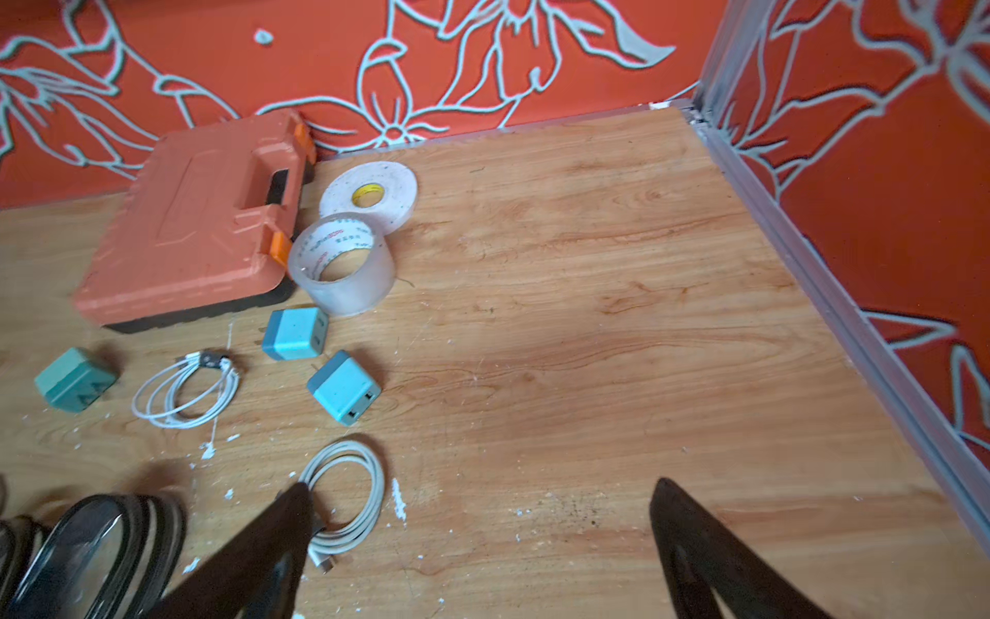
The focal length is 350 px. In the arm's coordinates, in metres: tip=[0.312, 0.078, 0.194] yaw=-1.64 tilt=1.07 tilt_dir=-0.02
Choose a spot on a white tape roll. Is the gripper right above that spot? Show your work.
White tape roll: at (386, 177)
Going straight down, the gripper lands at: (512, 536)
Gap right in the image ≈ -0.147 m
Gap up in the image ≈ 0.367 m
Image right, in the arm's axes = (cos(yaw), sin(yaw)) = (cos(-1.64), sin(-1.64)) = (-0.069, -0.998)
Image up, in the arm's axes = (-sin(yaw), cos(yaw)) = (0.998, -0.069)
Move = gap right * image right + gap up * image up = -0.147 * (-0.069, -0.998) + 0.367 * (0.998, -0.069) = (0.376, 0.121) m
New position = tip + move = (0.312, 0.078) + (0.376, 0.121) = (0.688, 0.199) m
Length of the move = sqrt(0.376^2 + 0.121^2) = 0.395 m
Lined up (within 0.02 m)? 0.395 >= 0.02, so no
